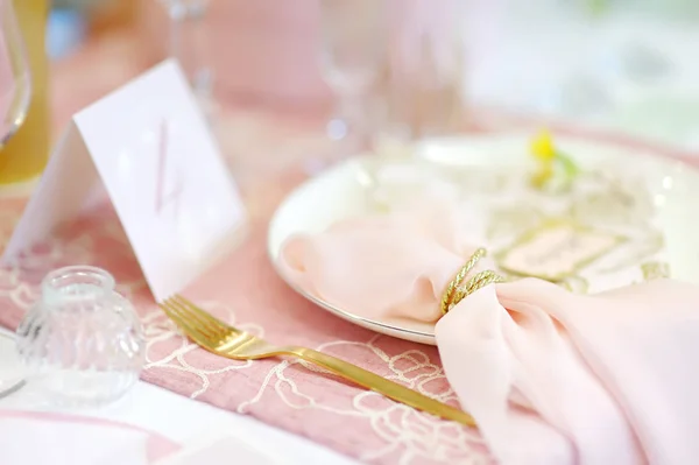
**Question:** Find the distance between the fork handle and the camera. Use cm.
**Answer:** 61.8 cm

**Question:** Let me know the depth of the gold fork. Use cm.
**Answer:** 65.2 cm

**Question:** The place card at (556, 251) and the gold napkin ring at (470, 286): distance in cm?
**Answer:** 11.0 cm

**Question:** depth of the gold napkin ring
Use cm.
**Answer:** 64.5 cm

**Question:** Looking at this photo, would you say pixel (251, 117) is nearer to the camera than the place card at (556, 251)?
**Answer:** no

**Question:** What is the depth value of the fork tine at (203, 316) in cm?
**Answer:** 68.4 cm

